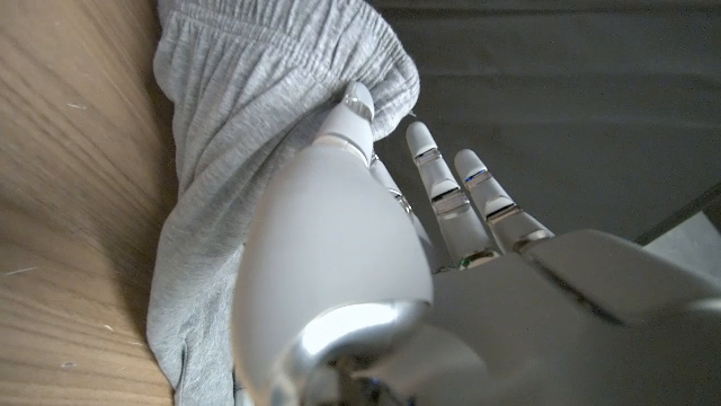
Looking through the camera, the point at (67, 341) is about 15.3 cm away.
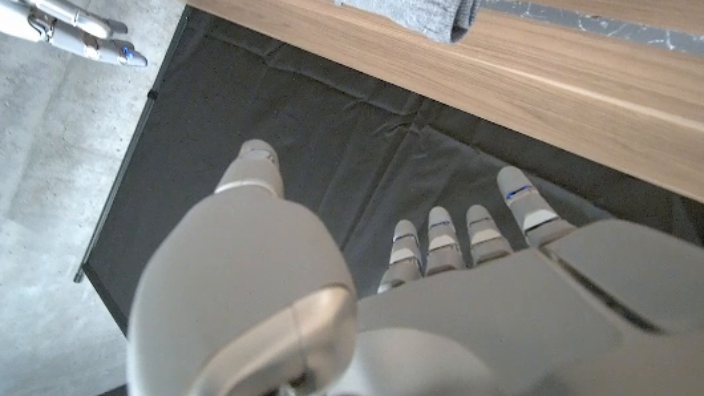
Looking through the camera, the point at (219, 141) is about 74.4 cm away.
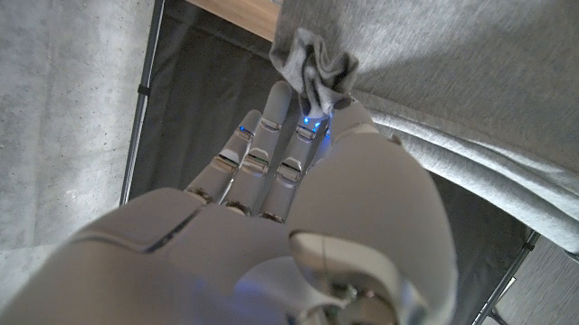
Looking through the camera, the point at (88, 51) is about 53.2 cm away.
